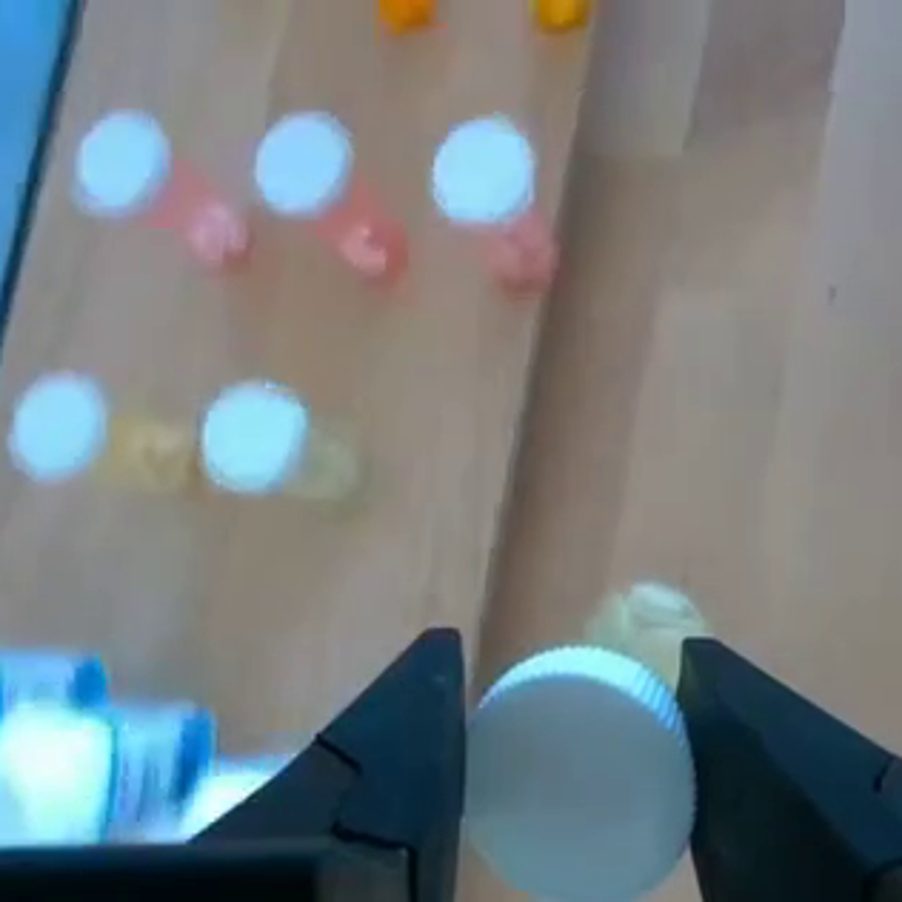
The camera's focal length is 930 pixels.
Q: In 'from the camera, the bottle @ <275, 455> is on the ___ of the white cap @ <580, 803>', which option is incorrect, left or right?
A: Right
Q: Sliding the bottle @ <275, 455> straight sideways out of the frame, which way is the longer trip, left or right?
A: Right
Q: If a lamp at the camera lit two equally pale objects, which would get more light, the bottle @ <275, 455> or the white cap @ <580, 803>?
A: The white cap
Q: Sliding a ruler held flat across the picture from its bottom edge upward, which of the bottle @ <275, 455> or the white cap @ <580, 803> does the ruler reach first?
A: The white cap
